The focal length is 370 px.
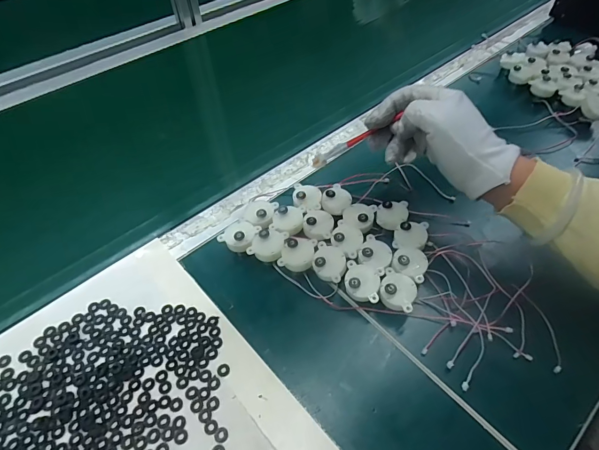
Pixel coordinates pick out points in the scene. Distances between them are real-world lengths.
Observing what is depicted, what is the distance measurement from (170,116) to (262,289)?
0.755m

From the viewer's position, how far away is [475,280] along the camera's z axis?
357mm

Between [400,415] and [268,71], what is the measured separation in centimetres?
152.1

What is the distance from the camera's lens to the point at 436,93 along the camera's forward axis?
0.325 meters

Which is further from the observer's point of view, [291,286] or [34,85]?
[34,85]

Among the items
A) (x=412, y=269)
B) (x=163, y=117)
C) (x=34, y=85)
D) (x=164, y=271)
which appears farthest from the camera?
(x=163, y=117)

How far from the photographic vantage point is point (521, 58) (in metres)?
0.552

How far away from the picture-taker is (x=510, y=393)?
0.986 feet

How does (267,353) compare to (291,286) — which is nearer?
(267,353)

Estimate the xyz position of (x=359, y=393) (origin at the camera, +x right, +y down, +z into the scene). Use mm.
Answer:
(49, 137, 303)

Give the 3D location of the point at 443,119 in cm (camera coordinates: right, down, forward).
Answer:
(11.7, -8.6, 30.3)

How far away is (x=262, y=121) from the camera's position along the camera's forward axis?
1.686 m

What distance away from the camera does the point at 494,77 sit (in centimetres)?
59.6

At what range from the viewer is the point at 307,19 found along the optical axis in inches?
58.14

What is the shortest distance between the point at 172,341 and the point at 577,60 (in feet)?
2.171

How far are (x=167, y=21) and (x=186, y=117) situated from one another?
27.7 cm

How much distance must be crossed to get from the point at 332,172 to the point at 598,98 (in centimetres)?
35.3

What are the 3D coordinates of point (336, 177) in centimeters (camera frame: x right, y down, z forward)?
(4.6, -5.9, 46.0)

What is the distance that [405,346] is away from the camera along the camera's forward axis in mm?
328

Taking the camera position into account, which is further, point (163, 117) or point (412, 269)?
point (163, 117)

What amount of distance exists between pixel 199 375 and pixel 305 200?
7.88 inches

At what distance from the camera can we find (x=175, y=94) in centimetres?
95.0

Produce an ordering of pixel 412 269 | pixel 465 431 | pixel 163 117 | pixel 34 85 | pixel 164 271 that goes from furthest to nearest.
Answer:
pixel 163 117, pixel 34 85, pixel 164 271, pixel 412 269, pixel 465 431
